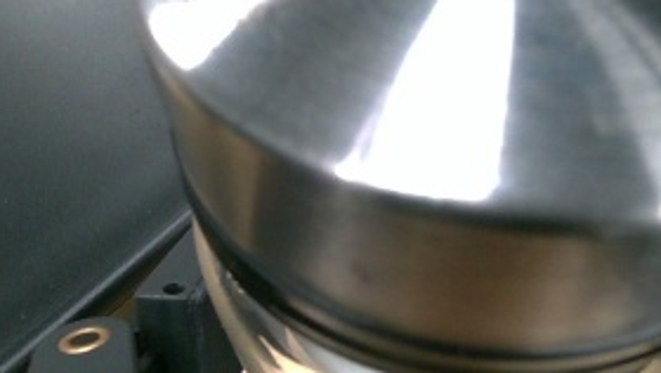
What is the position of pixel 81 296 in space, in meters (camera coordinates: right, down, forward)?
(-0.080, 0.035, 0.168)

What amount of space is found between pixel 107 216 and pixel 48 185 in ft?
0.090

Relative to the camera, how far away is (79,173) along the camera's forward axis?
0.652ft

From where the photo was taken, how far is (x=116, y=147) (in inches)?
8.17

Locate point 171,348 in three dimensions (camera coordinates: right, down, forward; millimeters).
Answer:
(-23, 23, 74)

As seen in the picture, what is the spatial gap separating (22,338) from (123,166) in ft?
0.233

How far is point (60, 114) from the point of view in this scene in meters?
0.215

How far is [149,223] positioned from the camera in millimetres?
186

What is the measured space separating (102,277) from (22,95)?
0.319 feet

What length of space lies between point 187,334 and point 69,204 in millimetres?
139

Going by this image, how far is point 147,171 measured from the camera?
20.1 cm

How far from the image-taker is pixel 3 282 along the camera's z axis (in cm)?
17.1

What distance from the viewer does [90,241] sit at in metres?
0.181

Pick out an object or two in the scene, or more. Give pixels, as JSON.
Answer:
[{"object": "brushed metal lid", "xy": [473, 121]}]

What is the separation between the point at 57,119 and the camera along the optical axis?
0.214 meters
